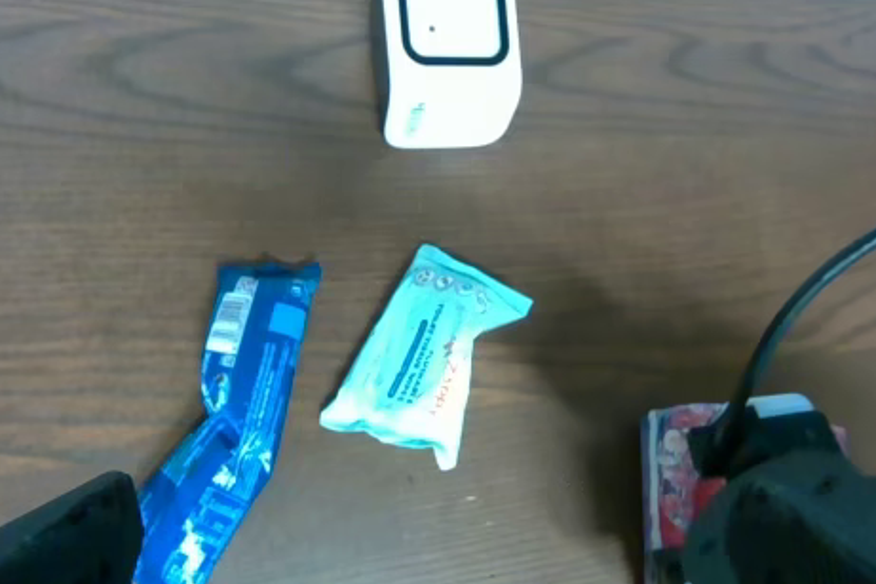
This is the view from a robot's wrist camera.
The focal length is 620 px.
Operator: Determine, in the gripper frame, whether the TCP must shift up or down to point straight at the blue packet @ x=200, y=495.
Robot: The gripper should go down.
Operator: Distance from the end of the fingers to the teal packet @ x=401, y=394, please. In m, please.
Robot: I'd put it at 0.253 meters.
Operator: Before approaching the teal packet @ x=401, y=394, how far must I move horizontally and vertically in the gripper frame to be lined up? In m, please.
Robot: You'd move 0.016 meters to the left and 0.133 meters down.
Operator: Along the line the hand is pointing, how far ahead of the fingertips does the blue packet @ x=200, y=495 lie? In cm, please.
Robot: 15.8 centimeters along the approach axis.
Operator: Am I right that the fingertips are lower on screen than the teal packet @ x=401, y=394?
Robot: Yes.
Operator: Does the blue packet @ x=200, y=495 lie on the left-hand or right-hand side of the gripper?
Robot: Confirmed: left.
